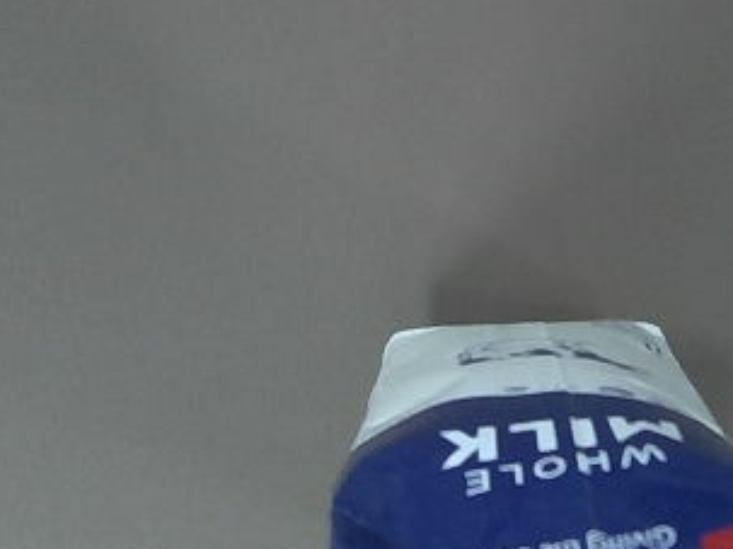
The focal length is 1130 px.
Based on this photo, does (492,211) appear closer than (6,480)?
Yes

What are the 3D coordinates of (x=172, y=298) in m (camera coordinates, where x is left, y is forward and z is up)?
(0.056, 0.337, -0.007)

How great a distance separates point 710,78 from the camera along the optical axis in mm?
309

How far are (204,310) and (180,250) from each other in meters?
0.019

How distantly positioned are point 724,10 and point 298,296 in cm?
14.6

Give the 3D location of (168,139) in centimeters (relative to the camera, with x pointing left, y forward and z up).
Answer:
(5.7, 33.2, 3.9)

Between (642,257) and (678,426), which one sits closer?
(678,426)

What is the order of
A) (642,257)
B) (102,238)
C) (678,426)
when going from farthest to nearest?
(102,238) → (642,257) → (678,426)

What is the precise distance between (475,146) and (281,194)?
0.058 metres

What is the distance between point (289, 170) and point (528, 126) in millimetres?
70

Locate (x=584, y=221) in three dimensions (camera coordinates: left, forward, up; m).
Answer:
(-0.062, 0.318, 0.015)

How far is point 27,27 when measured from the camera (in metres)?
0.334

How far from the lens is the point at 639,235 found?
0.316 metres

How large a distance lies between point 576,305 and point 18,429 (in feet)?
0.553

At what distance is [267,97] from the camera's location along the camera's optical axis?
12.86 inches

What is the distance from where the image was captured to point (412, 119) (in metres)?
0.322

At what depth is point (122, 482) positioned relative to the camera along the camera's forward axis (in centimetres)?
34.4

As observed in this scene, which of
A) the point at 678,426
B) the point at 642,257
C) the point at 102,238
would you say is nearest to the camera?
the point at 678,426

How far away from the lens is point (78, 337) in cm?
34.1

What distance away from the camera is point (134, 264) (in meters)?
0.337

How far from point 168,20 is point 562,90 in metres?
0.114

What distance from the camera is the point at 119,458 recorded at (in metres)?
0.343
